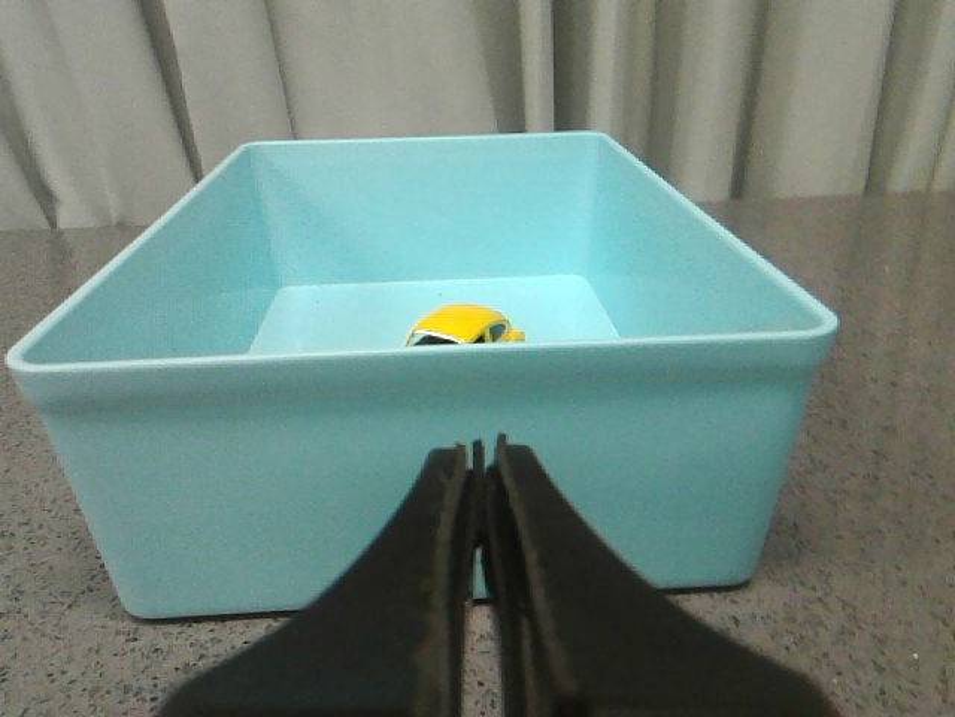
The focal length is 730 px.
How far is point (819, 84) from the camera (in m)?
0.67
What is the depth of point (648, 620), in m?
0.07
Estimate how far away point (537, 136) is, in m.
0.48
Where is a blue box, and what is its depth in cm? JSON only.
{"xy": [243, 418], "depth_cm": 20.9}
